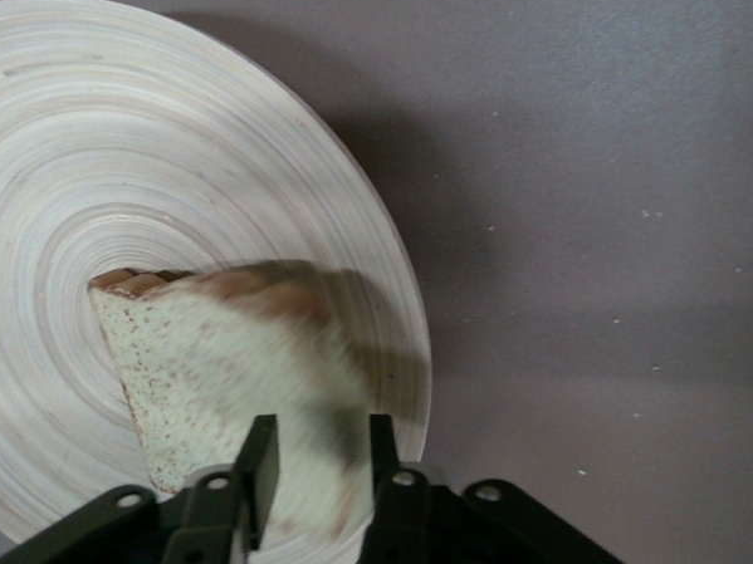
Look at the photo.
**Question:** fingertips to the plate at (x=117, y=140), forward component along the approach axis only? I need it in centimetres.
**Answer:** 5.9

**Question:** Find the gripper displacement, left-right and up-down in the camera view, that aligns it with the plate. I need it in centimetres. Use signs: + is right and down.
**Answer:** -9.1, -10.8

